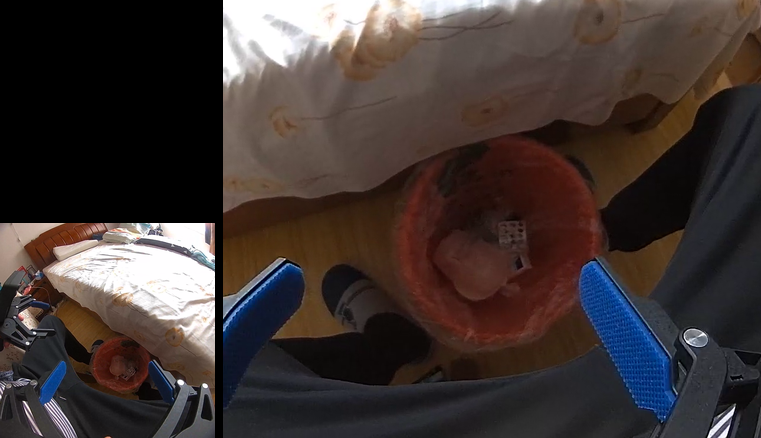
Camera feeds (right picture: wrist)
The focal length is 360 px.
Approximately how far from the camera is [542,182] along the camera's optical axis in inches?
24.47

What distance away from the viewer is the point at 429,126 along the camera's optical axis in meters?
0.43

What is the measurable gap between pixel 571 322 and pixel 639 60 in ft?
1.85

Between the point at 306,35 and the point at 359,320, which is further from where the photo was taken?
the point at 359,320

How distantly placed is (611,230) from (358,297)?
1.639 feet

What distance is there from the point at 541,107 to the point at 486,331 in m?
0.32

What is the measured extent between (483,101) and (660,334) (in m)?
0.39

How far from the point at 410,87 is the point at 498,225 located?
1.396ft

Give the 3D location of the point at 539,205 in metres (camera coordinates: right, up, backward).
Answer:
(0.089, 0.023, -0.679)

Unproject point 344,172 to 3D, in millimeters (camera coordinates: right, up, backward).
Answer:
(-192, 59, -444)

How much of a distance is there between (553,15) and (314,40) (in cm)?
24.0

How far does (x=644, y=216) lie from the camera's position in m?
0.55

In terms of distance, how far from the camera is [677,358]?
0.248 ft

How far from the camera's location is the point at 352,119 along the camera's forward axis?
1.162ft

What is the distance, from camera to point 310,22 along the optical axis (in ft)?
0.92

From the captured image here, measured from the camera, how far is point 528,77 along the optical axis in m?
0.41

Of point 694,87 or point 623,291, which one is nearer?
point 623,291

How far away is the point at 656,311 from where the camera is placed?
0.09m

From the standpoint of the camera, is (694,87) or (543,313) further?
(694,87)

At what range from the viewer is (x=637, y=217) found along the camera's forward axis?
56.6 centimetres

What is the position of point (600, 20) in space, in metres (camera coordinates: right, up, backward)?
(0.130, 0.213, -0.352)

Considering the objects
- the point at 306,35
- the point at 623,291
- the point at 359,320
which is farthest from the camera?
the point at 359,320

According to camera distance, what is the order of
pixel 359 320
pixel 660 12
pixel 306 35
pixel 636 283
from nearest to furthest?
pixel 306 35
pixel 660 12
pixel 359 320
pixel 636 283
